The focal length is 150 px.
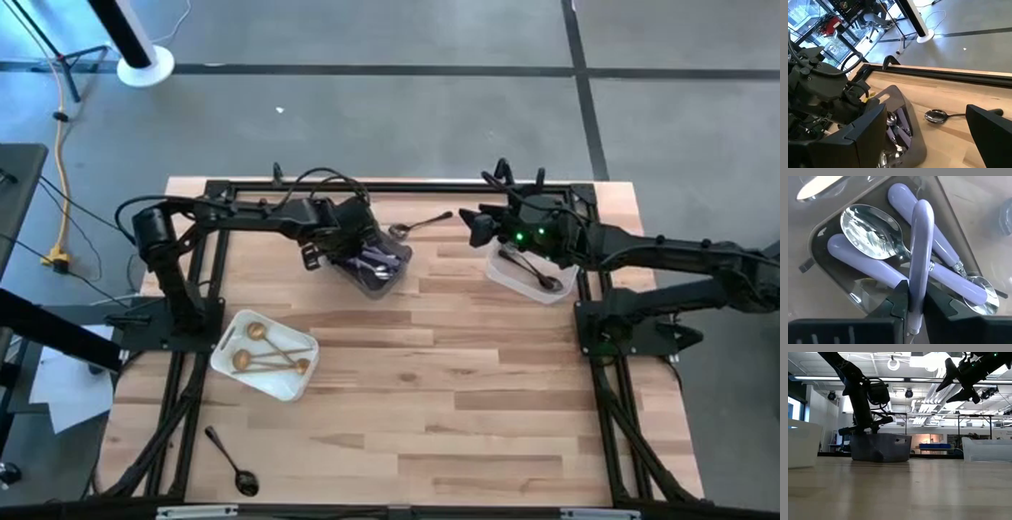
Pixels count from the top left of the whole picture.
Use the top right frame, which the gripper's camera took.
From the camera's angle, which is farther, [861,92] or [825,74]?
[861,92]

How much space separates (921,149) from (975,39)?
5.849 feet

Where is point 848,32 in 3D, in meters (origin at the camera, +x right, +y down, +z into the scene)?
(-1.147, -1.180, 3.546)

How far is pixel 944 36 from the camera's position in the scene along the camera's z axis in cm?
212.2

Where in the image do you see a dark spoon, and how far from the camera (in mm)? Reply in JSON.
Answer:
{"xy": [936, 116], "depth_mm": 360}

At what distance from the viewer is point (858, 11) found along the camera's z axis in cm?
218.2

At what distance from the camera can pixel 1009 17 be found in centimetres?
164.7

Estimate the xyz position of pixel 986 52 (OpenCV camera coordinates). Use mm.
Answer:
(919, -330, 1509)

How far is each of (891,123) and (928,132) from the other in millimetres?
92

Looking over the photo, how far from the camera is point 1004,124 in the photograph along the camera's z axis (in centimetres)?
6.8

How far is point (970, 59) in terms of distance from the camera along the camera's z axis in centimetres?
158.8

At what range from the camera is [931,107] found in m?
0.400

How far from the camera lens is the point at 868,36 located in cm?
365.7

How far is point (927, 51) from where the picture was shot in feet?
6.952

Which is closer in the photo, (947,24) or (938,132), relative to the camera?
(938,132)

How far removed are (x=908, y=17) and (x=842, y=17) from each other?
957 millimetres

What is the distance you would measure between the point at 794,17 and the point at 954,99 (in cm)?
368.4

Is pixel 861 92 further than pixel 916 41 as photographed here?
No
